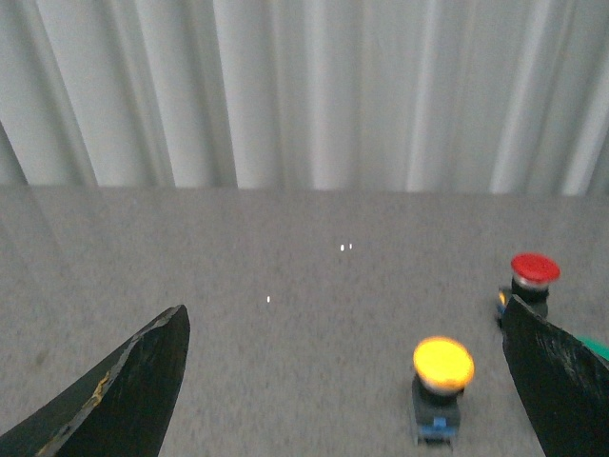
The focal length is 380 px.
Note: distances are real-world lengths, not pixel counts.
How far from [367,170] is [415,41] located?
0.704 feet

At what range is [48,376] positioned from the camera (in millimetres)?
349

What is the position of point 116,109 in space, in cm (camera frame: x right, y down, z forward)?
(-33.4, -22.1, 67.2)

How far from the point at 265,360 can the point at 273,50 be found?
1.555ft

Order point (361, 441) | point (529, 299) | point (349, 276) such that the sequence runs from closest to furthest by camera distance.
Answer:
point (361, 441) → point (529, 299) → point (349, 276)

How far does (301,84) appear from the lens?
0.606 meters

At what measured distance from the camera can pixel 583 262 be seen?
45.3 cm

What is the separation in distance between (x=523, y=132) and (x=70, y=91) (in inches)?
29.25

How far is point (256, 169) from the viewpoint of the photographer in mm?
683

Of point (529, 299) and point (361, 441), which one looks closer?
point (361, 441)

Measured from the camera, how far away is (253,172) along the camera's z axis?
2.248ft

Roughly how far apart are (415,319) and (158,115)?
0.545m

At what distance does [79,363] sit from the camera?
360 millimetres

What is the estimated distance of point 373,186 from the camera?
682 mm

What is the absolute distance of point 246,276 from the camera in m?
0.468

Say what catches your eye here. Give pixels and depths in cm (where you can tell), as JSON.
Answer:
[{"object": "green button", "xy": [599, 348]}, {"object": "yellow button", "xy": [442, 382], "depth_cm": 24.0}, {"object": "red button", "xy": [534, 277], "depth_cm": 31.8}]

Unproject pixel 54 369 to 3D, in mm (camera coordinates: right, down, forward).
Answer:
(-236, 128, 355)

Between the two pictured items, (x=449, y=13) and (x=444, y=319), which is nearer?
(x=444, y=319)
